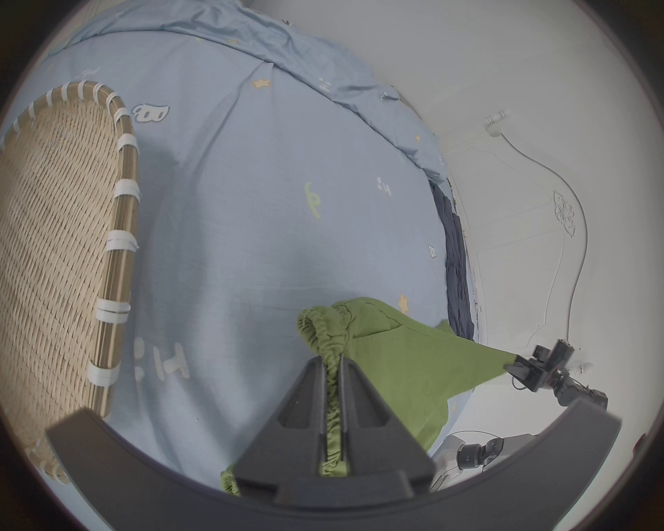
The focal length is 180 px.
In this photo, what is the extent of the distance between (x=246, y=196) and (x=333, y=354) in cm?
16.5

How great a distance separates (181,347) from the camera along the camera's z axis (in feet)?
0.341

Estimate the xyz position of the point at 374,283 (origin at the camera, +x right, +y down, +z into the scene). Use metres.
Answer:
(0.064, 0.026, 0.261)

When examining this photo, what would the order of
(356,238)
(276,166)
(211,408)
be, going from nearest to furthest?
(211,408) < (276,166) < (356,238)

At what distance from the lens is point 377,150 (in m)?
0.384

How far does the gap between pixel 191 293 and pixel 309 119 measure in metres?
0.315

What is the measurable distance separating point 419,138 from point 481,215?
57.5cm

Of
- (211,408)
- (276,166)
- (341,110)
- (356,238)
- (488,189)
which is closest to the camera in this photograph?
(211,408)

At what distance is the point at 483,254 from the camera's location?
29.11 inches

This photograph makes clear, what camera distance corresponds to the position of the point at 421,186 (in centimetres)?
53.1

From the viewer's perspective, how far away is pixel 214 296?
0.429 ft

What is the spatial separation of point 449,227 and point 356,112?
50.5 centimetres

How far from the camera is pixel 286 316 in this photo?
16.8cm

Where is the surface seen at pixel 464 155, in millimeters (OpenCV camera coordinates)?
(806, -674, 827)

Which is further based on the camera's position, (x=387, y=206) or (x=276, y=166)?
(x=387, y=206)

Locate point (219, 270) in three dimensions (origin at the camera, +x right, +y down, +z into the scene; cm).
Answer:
(-9.5, 0.4, 13.8)

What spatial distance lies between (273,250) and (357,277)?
11.9 cm

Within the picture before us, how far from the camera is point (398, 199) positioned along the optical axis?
0.382 metres

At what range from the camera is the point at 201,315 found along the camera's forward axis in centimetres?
12.1

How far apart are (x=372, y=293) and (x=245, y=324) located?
0.175 m

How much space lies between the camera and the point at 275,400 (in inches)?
5.50

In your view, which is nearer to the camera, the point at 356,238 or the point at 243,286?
the point at 243,286
